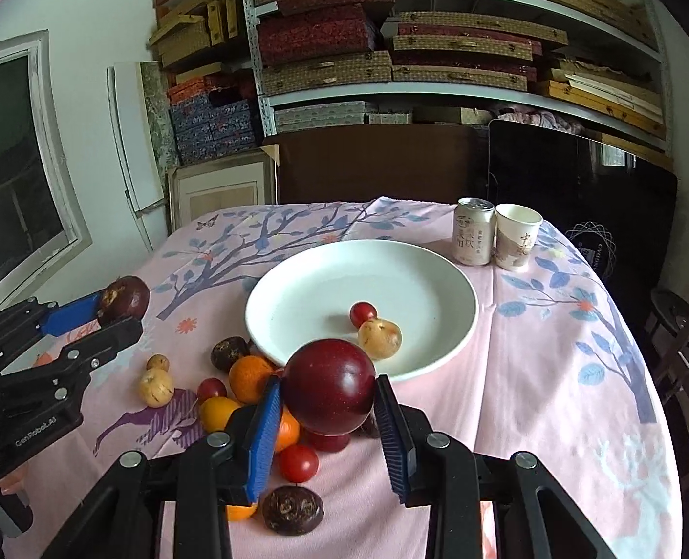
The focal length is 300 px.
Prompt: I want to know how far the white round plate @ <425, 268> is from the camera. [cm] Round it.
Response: Around 39 cm.

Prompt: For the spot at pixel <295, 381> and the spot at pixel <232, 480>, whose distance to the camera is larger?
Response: Probably the spot at pixel <295, 381>.

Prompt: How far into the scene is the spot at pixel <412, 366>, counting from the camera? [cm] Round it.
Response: About 26 cm from the camera.

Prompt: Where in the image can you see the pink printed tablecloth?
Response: <548, 375>

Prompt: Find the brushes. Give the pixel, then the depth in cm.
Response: I don't see any brushes in this image.

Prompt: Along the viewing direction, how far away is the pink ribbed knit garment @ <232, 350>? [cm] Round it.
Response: I'd need a view that shows the pink ribbed knit garment, and this one doesn't.

